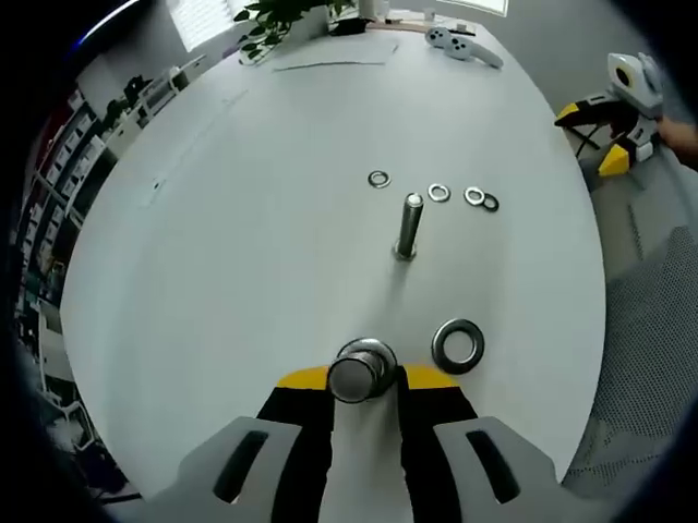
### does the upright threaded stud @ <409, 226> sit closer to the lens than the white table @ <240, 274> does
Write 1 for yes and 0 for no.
1

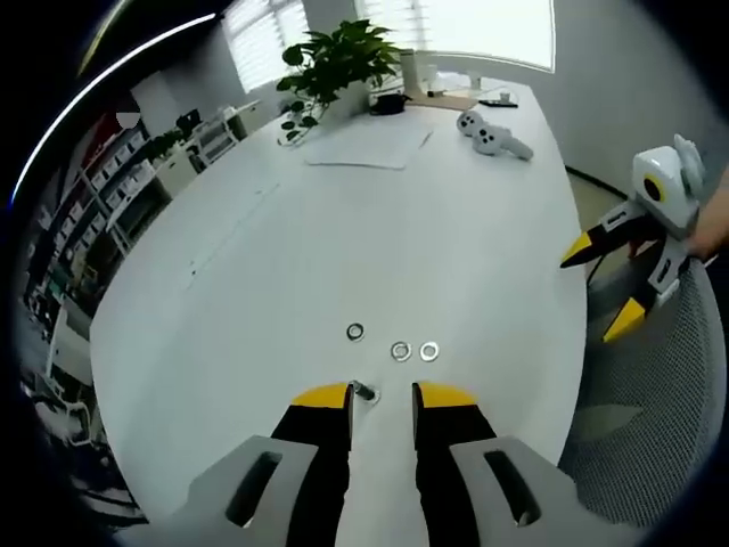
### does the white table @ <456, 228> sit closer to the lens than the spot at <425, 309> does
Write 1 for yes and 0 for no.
0

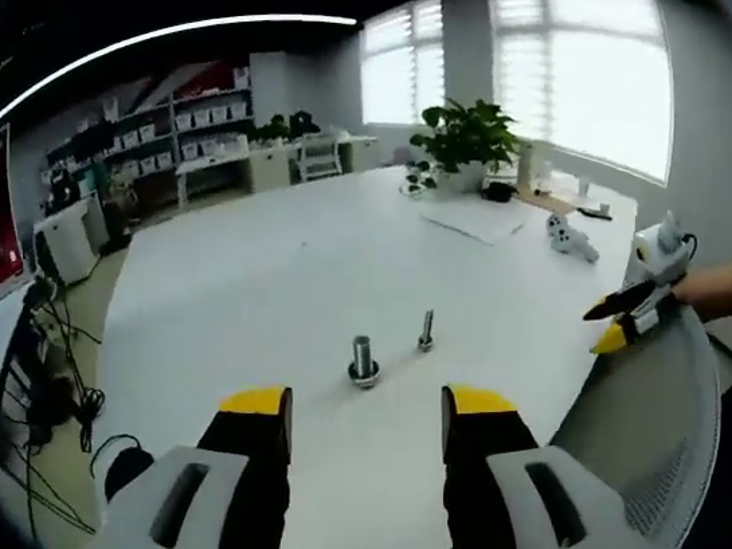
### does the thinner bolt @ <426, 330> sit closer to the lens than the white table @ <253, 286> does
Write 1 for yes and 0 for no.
1

